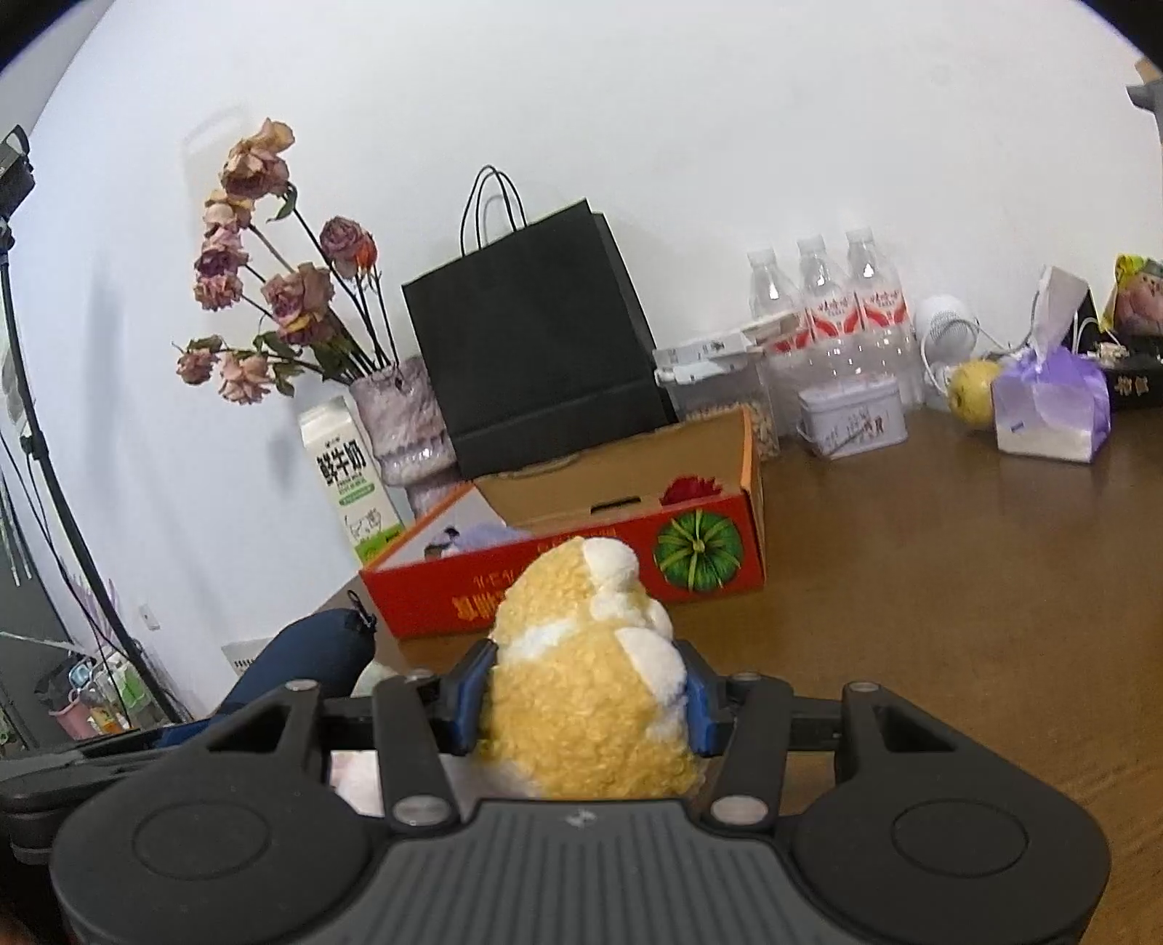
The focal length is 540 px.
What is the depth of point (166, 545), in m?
1.088
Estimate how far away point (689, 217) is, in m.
0.572
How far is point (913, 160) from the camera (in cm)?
45.7
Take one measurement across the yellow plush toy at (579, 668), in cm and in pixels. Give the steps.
Real size ≈ 4.0 cm
Edge pixels: (492, 671), (683, 665)
Apparent size = √((683 − 492)² + (671 − 665)²) = 191 px
